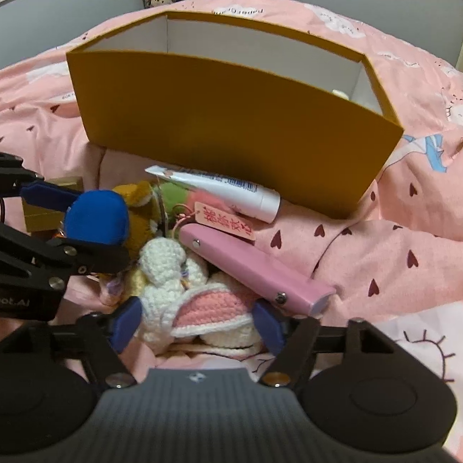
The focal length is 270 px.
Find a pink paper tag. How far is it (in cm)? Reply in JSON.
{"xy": [224, 221], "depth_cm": 20.0}
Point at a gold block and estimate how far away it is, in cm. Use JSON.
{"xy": [44, 219], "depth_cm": 22.0}
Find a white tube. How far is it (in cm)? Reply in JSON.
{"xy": [221, 190], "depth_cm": 20.9}
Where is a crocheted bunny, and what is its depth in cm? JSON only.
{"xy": [189, 298], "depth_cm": 16.0}
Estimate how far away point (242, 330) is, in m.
0.16
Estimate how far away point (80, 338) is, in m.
0.07
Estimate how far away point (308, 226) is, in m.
0.21
